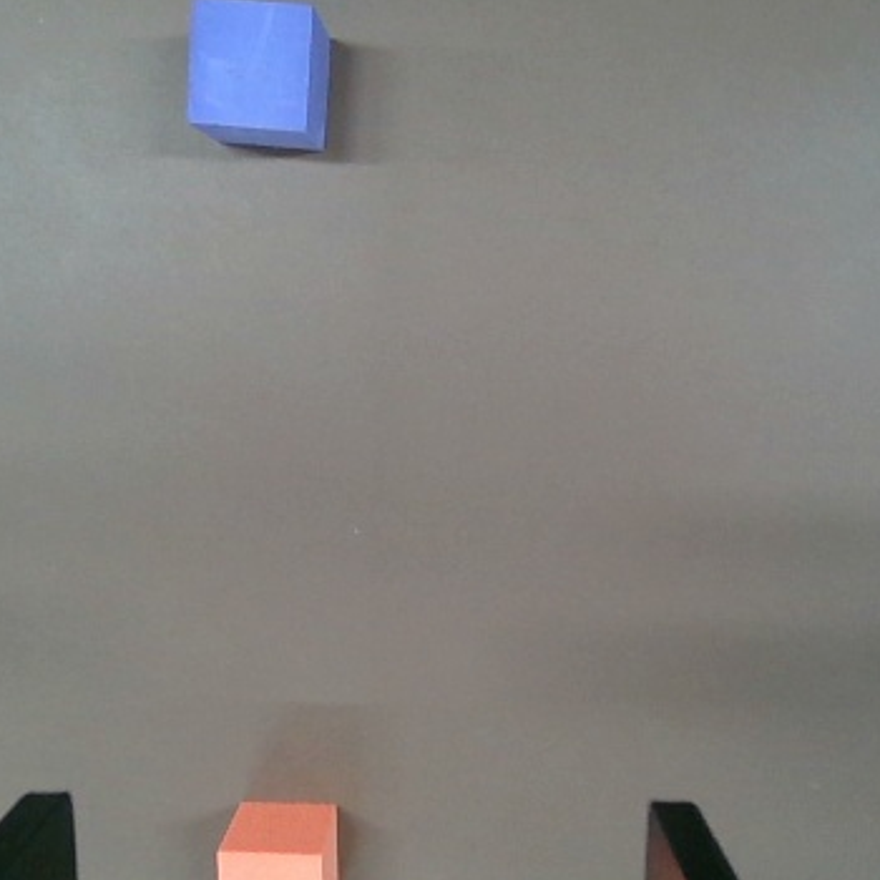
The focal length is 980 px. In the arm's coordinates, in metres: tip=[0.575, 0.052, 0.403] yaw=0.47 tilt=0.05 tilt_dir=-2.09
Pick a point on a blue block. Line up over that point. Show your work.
Blue block: at (257, 56)
Where the gripper would land: (436, 468)
Offset right in the image ≈ -0.082 m
Offset up in the image ≈ 0.212 m
Image right, in the arm's axes = (cos(yaw), sin(yaw)) = (cos(0.47), sin(0.47)) = (0.892, 0.453)
Image up, in the arm's axes = (-sin(yaw), cos(yaw)) = (-0.453, 0.892)
Move = offset right × image right + offset up × image up = -0.082 × (0.892, 0.453) + 0.212 × (-0.453, 0.892) = (-0.169, 0.152) m
Goal = tip + move = (0.575, 0.052) + (-0.169, 0.152) = (0.406, 0.204) m
Distance to move = √((-0.169)² + 0.152²) = 0.227 m
Already lined up (within 0.02 m)? 0.227 ≥ 0.02, so no
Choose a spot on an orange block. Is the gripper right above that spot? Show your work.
Orange block: at (280, 848)
Where the gripper would land: (436, 468)
Offset right in the image ≈ -0.089 m
Offset up in the image ≈ -0.208 m
Image right, in the arm's axes = (cos(yaw), sin(yaw)) = (cos(0.47), sin(0.47)) = (0.892, 0.453)
Image up, in the arm's axes = (-sin(yaw), cos(yaw)) = (-0.453, 0.892)
Move = offset right × image right + offset up × image up = -0.089 × (0.892, 0.453) + (-0.208) × (-0.453, 0.892) = (0.015, -0.226) m
Goal = tip + move = (0.575, 0.052) + (0.015, -0.226) = (0.590, -0.174) m
Distance to move = √(0.015² + (-0.226)²) = 0.226 m
Lined up (within 0.02 m)? 0.226 ≥ 0.02, so no
